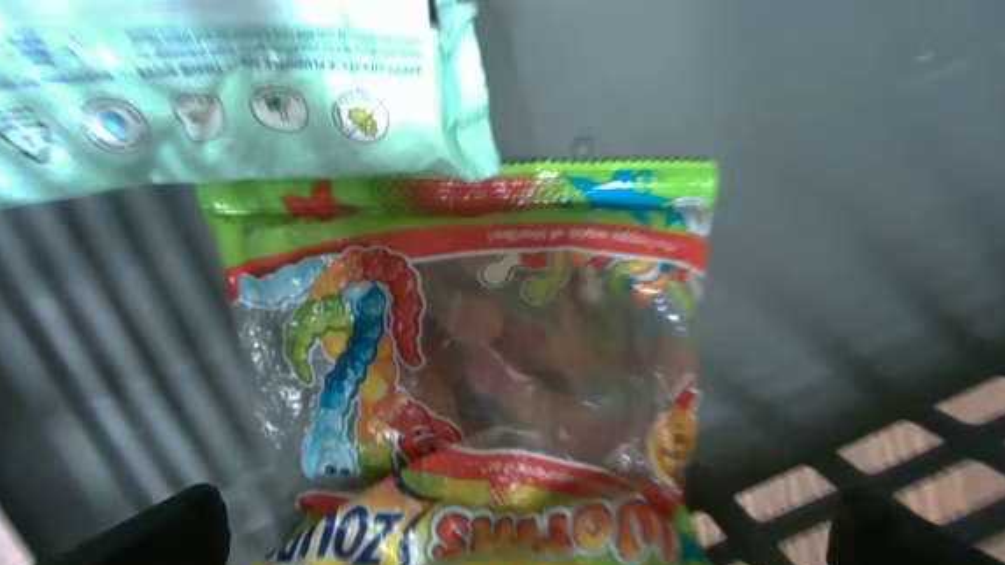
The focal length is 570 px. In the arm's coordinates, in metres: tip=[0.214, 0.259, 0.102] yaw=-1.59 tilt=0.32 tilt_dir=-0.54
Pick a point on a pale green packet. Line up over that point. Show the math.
Pale green packet: at (160, 90)
Where the gripper would land: (479, 404)
Error right in the image ≈ -0.069 m
Error up in the image ≈ 0.076 m
Image right, in the arm's axes = (cos(yaw), sin(yaw)) = (cos(-1.59), sin(-1.59)) = (-0.019, -1.000)
Image up, in the arm's axes = (-sin(yaw), cos(yaw)) = (1.000, -0.019)
Move = error right × image right + error up × image up = -0.069 × (-0.019, -1.000) + 0.076 × (1.000, -0.019) = (0.077, 0.068) m
Target = tip + move = (0.214, 0.259) + (0.077, 0.068) = (0.291, 0.327) m
Length of the move = √(0.077² + 0.068²) = 0.103 m
Lined up before the move (within 0.02 m)? 0.103 ≥ 0.02, so no
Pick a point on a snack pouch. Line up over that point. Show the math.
Snack pouch: at (460, 309)
Where the gripper would land: (479, 404)
Error right in the image ≈ -0.004 m
Error up in the image ≈ 0.024 m
Image right, in the arm's axes = (cos(yaw), sin(yaw)) = (cos(-1.59), sin(-1.59)) = (-0.019, -1.000)
Image up, in the arm's axes = (-sin(yaw), cos(yaw)) = (1.000, -0.019)
Move = error right × image right + error up × image up = -0.004 × (-0.019, -1.000) + 0.024 × (1.000, -0.019) = (0.024, 0.004) m
Target = tip + move = (0.214, 0.259) + (0.024, 0.004) = (0.238, 0.263) m
Length of the move = √(0.024² + 0.004²) = 0.024 m
Lined up before the move (within 0.02 m)? 0.024 ≥ 0.02, so no
